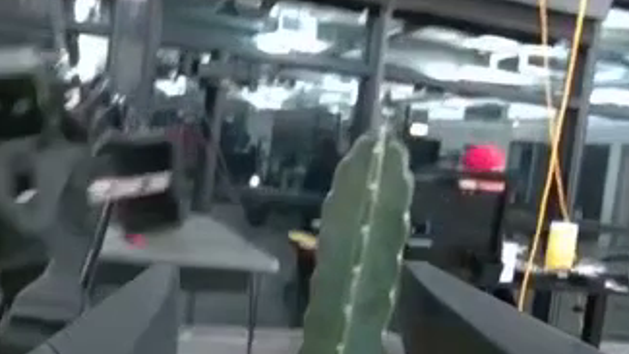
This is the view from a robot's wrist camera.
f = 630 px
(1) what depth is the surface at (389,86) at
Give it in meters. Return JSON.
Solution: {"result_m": 3.86}
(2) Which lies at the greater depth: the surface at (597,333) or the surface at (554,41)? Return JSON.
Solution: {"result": "surface at (554,41)"}
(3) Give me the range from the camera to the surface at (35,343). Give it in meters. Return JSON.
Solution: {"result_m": 0.52}
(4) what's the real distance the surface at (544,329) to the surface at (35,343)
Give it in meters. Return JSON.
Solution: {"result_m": 0.53}
